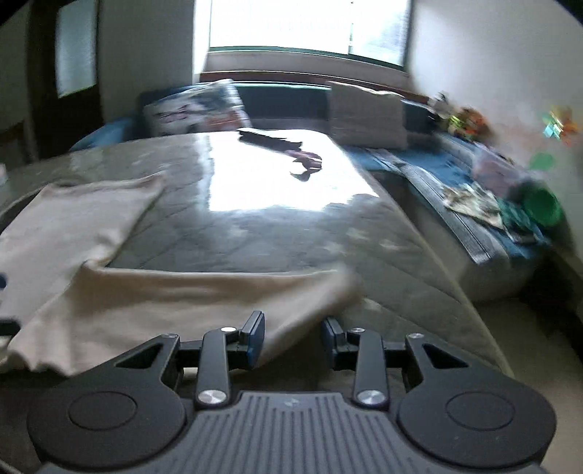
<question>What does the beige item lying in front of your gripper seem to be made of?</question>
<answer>Fabric</answer>
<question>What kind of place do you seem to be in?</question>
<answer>You seem to be indoors, in a room with a table, a couch and a window.</answer>
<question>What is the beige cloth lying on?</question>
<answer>A dark grey table</answer>
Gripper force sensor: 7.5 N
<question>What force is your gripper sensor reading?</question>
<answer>7.5 N</answer>
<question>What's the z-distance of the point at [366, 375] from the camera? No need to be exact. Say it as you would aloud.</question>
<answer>Seven centimetres.</answer>
